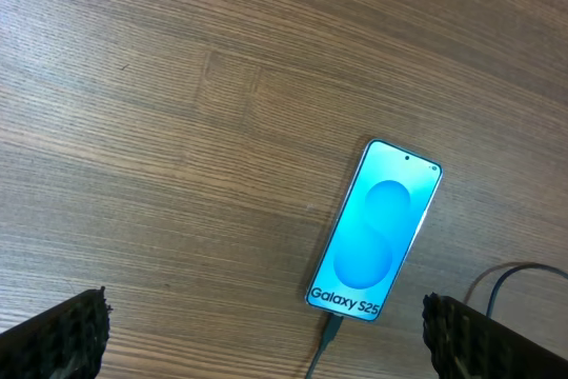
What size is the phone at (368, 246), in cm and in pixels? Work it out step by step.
Physical size ~ 14.4 cm
Edges: (341, 314), (407, 152)
Size in the image = sqrt((407 - 341)**2 + (314 - 152)**2) = 175 px
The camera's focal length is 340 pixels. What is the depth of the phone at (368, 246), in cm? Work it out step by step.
Depth = focal length * physical size / size in the image = 340 * 14.4 / 175 = 28.0 cm
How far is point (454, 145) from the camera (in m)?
0.286
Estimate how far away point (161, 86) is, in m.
0.239
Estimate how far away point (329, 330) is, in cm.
29.8
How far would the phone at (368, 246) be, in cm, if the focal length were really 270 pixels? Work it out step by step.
Depth = focal length * physical size / size in the image = 270 * 14.4 / 175 = 22.2 cm
